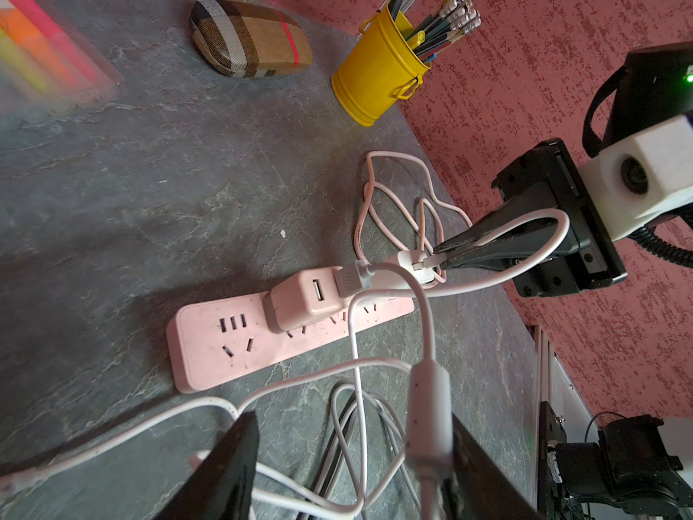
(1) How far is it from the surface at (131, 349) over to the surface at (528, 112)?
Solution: Approximately 0.70m.
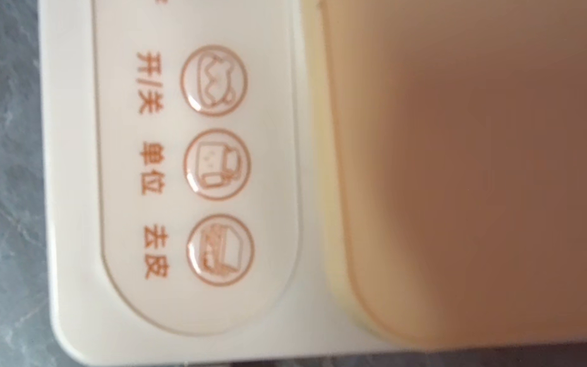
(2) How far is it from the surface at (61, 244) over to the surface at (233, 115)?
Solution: Approximately 0.04m.
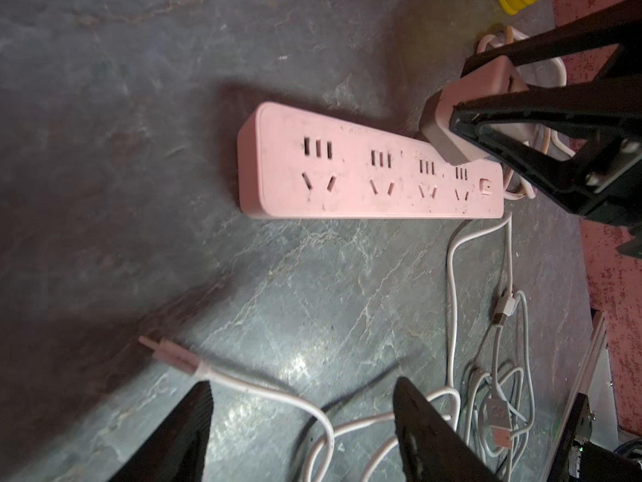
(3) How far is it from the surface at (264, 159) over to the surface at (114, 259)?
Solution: Approximately 0.07m.
